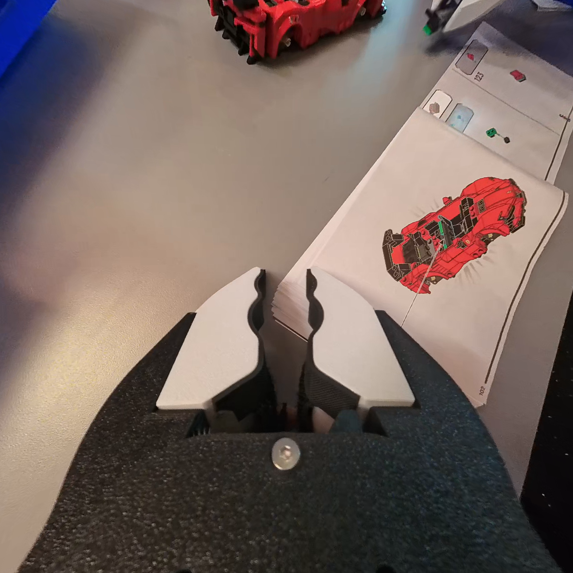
(1) What's the distance to the surface at column 263, row 55 from the camera position (inches)?
Solution: Maybe 7.3 inches.
(2) I need to know: is the surface at column 569, row 159 nearer the camera than the surface at column 152, row 99 is?
Solution: No
(3) How far would I have to move to get from the surface at column 152, row 99 to the surface at column 569, row 159 in a straight line (inches)?
Solution: The distance is about 13.7 inches.
(4) The surface at column 247, row 556 or the surface at column 341, row 111, which one's closer?
Solution: The surface at column 247, row 556 sits closer.
